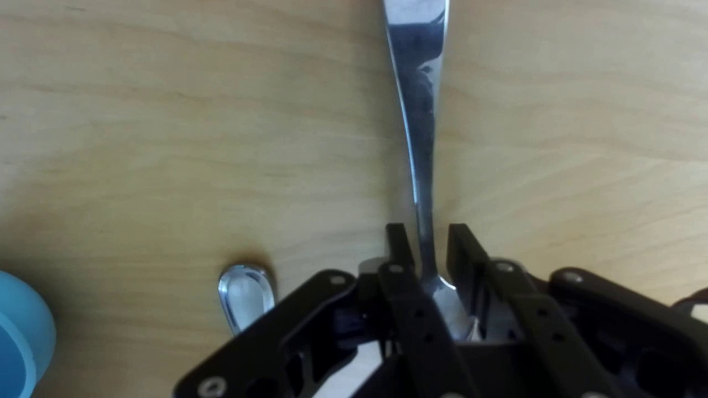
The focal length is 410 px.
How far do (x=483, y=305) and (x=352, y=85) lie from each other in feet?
0.309

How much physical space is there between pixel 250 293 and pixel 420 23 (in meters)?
0.137

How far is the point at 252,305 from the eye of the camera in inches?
7.62

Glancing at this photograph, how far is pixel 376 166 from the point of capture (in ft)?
0.564

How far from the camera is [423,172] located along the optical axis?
16.8 cm

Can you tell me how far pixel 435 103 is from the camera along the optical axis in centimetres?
15.8

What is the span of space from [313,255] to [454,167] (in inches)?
2.96

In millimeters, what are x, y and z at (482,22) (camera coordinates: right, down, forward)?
(46, -66, 150)

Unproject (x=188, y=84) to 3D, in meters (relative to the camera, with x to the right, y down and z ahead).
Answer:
(-0.065, -0.045, 0.158)

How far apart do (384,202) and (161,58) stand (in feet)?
0.344

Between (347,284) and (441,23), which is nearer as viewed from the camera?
(347,284)

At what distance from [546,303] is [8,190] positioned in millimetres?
211

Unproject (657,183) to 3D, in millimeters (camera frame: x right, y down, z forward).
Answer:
(130, -8, 176)

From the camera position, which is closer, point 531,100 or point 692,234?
point 531,100

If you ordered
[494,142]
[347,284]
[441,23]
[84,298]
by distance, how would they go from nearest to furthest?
[347,284] < [441,23] < [494,142] < [84,298]

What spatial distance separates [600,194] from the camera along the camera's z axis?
178 millimetres

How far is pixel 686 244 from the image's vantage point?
0.189 metres

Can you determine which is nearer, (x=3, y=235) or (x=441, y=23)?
(x=441, y=23)

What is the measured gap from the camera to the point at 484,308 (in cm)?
13.0

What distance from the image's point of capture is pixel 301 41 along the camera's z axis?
5.99 inches

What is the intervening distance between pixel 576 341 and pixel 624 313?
0.089 feet

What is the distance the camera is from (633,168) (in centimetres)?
17.3

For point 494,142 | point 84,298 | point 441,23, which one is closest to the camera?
point 441,23
